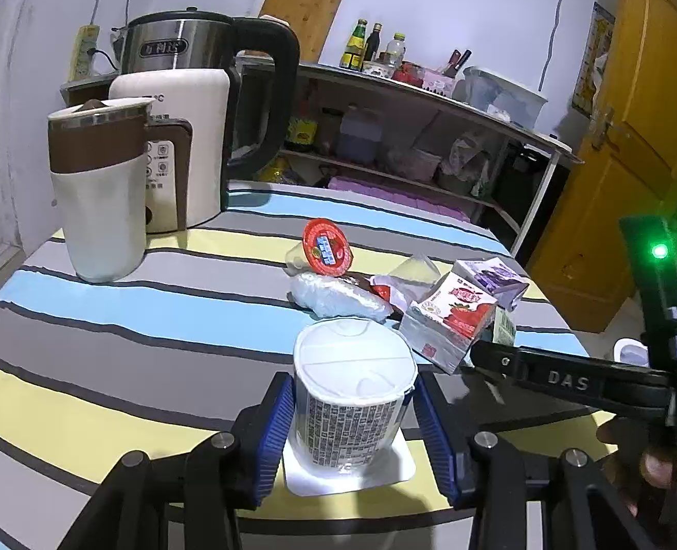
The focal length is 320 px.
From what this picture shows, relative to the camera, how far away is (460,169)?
43.72 inches

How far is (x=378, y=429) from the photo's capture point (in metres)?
0.107

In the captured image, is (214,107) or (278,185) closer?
(214,107)

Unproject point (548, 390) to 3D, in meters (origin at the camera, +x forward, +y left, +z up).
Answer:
(0.117, -0.098, -0.053)

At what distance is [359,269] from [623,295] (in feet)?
5.558

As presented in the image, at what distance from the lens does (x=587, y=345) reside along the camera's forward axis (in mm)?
1173

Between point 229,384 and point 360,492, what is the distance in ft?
0.301

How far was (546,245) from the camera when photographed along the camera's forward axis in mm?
986

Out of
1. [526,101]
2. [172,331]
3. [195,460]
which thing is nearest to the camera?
[195,460]

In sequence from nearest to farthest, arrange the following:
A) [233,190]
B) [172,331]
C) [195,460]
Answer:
1. [195,460]
2. [172,331]
3. [233,190]

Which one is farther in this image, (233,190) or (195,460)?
(233,190)

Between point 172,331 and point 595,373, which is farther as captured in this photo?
point 172,331

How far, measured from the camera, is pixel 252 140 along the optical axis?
1.075m

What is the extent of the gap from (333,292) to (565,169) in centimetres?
114.8

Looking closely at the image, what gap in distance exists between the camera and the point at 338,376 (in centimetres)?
10.5

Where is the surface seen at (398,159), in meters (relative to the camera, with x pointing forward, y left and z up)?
(1.127, -0.223, 0.440)

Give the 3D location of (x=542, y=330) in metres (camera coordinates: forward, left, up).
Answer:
(0.275, -0.212, -0.054)

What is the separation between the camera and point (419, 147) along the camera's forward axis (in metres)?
1.218

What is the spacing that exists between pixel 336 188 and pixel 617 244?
123.1 centimetres

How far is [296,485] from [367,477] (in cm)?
3.3

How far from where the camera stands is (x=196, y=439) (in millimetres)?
130

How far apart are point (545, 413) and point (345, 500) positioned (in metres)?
0.165

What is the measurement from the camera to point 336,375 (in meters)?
0.105
